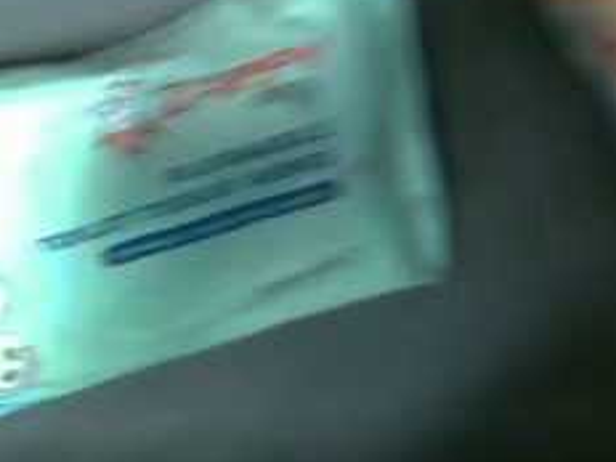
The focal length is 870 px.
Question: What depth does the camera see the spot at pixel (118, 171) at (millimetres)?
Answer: 167 millimetres.

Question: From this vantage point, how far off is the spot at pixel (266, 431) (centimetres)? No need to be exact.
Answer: 21 centimetres.

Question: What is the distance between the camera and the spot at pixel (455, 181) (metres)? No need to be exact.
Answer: 0.21 metres.

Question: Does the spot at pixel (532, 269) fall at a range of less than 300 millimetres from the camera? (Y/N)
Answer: Y.

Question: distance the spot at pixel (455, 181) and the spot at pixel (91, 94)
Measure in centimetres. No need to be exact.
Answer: 9 centimetres.

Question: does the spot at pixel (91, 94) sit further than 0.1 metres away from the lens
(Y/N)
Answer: Y.

